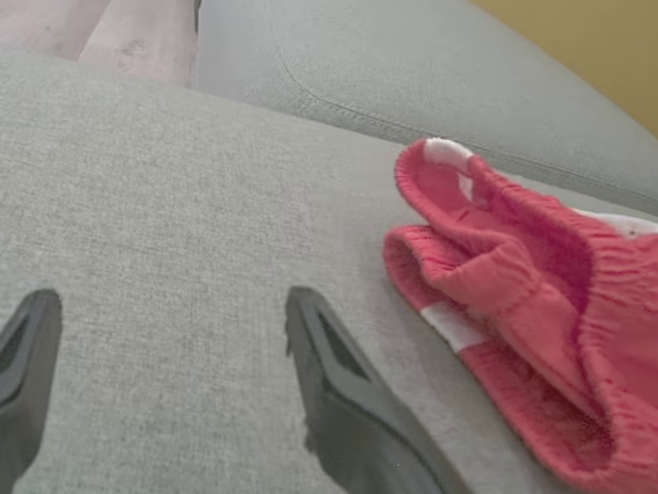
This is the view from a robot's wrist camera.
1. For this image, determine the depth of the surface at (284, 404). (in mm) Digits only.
163
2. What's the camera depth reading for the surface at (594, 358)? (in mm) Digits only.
184
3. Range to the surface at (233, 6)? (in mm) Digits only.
910
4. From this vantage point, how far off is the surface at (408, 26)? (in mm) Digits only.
782
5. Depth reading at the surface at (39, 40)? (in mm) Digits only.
1227
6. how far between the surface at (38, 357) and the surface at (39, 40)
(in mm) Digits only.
1405
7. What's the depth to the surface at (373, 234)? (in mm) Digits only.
257
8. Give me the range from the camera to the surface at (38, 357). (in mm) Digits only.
80
